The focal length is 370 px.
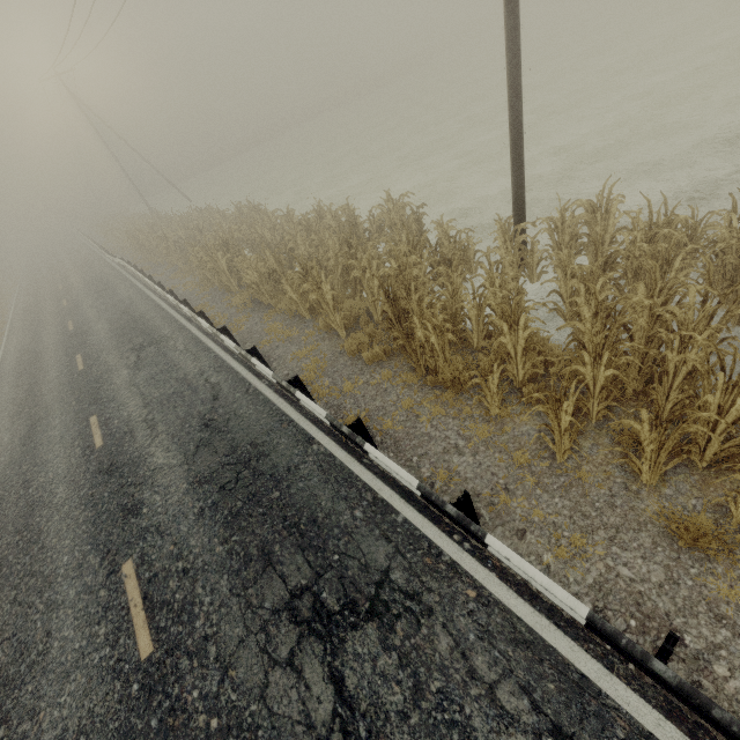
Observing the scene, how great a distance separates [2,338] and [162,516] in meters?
24.3

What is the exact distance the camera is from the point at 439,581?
438 centimetres

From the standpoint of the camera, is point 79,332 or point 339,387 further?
point 79,332

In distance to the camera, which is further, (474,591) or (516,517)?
(516,517)

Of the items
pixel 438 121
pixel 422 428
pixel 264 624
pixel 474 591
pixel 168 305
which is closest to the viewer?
pixel 474 591

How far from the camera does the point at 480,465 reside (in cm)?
548

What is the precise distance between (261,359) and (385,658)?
21.3 feet

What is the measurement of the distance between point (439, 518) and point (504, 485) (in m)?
1.02

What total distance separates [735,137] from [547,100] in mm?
13793

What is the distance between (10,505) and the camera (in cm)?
855

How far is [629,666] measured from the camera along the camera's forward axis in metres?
3.44

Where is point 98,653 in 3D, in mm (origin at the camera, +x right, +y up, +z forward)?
(-3741, -3917, 5105)

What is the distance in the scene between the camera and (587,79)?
21.4m

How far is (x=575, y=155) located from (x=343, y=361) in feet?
41.1

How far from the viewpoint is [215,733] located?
397 cm

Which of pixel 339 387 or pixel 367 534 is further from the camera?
pixel 339 387

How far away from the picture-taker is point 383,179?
2075 centimetres

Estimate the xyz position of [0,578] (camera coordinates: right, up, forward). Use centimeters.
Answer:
(-692, -391, 693)

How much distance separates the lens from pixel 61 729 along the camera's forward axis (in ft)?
15.0

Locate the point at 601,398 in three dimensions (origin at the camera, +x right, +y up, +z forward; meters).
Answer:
(3.17, -0.39, 5.06)

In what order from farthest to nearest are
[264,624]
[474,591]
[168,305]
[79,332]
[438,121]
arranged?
[438,121]
[79,332]
[168,305]
[264,624]
[474,591]

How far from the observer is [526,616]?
3.88 m
